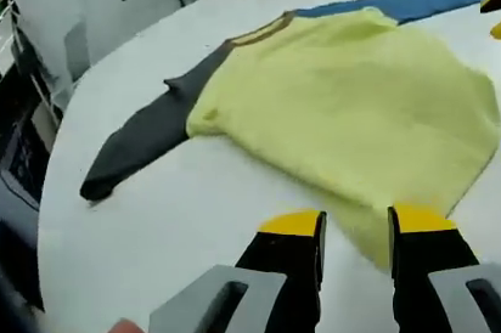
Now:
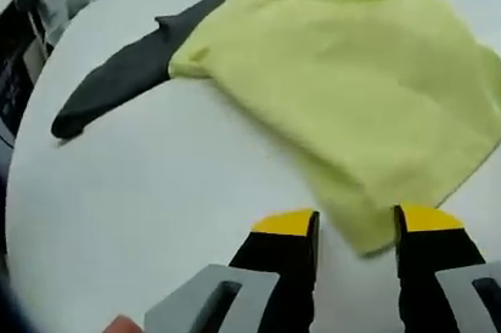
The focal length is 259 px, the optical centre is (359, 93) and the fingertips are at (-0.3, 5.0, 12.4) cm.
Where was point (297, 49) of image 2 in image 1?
[300, 96]
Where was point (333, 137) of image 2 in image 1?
[344, 174]
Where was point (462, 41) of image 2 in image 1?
[451, 66]
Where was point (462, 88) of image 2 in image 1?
[454, 109]
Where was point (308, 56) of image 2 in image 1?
[311, 101]
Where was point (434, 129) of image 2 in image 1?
[432, 150]
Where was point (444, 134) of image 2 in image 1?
[441, 153]
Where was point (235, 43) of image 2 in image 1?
[243, 97]
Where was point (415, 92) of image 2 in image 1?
[412, 121]
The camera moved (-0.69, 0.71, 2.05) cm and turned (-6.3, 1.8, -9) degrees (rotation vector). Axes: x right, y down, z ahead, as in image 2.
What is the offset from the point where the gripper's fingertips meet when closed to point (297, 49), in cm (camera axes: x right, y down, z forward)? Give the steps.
Match in image 1: (300, 96)
Lens distortion: small
Corrected for the turn = (300, 96) rotated by (6.3, -1.8, 9) degrees = (293, 57)
Shift in y = 57 − 49 = 8 px, too small to triangulate
Depth ≈ 19.7 cm
Right of the camera ≈ -4.8 cm
Down from the camera ≈ -3.5 cm
Offset = (right, down, depth) − fingertips = (-4.8, -3.5, 19.7) − (-0.3, 5.0, 12.4) = (-4.5, -8.5, 7.3) cm
Between the fingers? no
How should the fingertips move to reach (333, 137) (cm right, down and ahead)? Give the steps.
Match in image 1: (344, 174)
Lens distortion: small
Corrected for the turn = (344, 174) rotated by (6.3, -1.8, 9) degrees = (326, 140)
Shift in x = 326 − 333 = -7 px, too small to triangulate
Depth ≈ 14.7 cm
Right of the camera = (x − centre x) × depth / focal length = (333 − 359) × 14.7 / 259 = -1.5 cm
Down from the camera = (y − centre y) × depth / focal length = (137 − 93) × 14.7 / 259 = 2.5 cm
Offset = (right, down, depth) − fingertips = (-1.5, 2.5, 14.7) − (-0.3, 5.0, 12.4) = (-1.2, -2.5, 2.3) cm
Between the fingers? no
